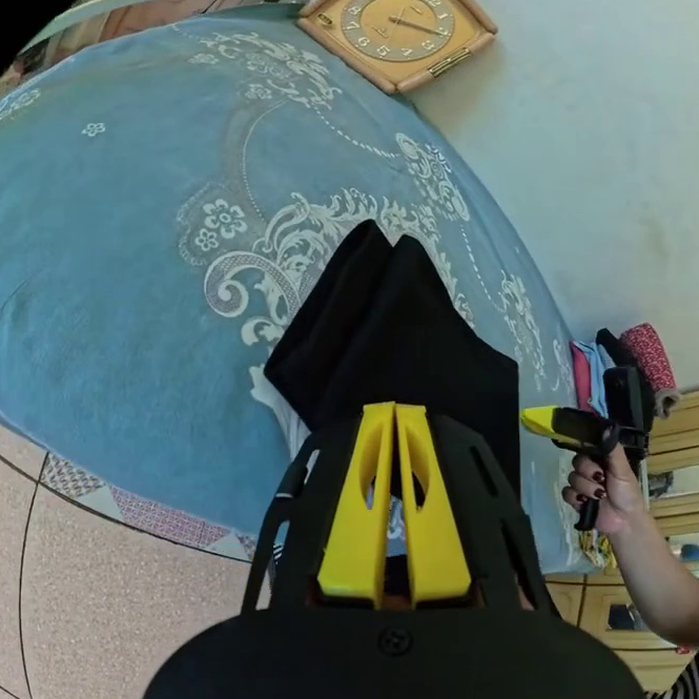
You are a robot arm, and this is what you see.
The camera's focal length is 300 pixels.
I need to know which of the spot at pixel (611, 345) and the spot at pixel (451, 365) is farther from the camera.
The spot at pixel (611, 345)
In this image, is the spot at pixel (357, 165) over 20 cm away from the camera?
Yes
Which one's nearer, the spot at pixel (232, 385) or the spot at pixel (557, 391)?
The spot at pixel (232, 385)
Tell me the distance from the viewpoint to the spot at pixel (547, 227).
87.3 cm
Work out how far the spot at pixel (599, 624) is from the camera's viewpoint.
73.7 cm
